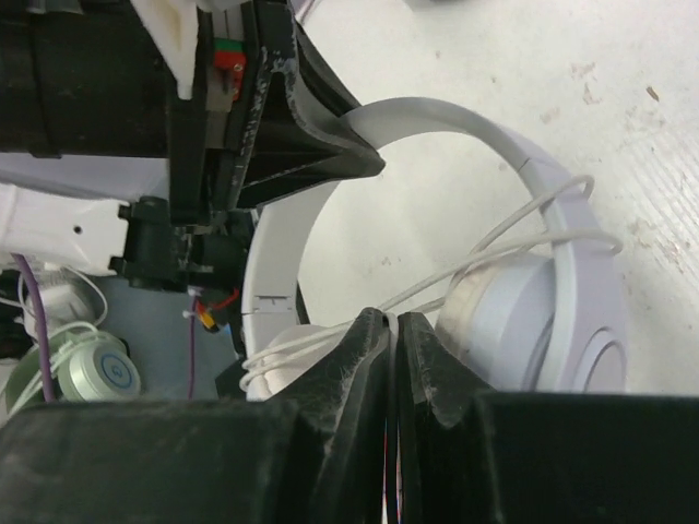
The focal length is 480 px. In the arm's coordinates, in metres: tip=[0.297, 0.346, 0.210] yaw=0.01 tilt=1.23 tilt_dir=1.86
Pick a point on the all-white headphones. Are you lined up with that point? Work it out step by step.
All-white headphones: pixel (532, 311)
Spot straight below the gripper: (587, 353)
Error right in the picture ≈ 0.037 m (measured in the arm's xy plane; from this camera angle, the point appears left of the landing spot)
Error up in the picture ≈ 0.001 m
Picture right, in the arm's axes = (cos(yaw), sin(yaw)) = (cos(0.01), sin(0.01)) = (1.000, 0.010)
Picture up, in the arm's axes = (-sin(yaw), cos(yaw)) = (-0.010, 1.000)
Move = error right × picture right + error up × picture up = 0.037 × (1.000, 0.010) + 0.001 × (-0.010, 1.000) = (0.037, 0.001) m
Goal = tip + move = (0.297, 0.346) + (0.037, 0.001) = (0.334, 0.347) m
Distance to move = √(0.037² + 0.001²) = 0.037 m
Lined up (within 0.02 m)? 0.037 ≥ 0.02, so no
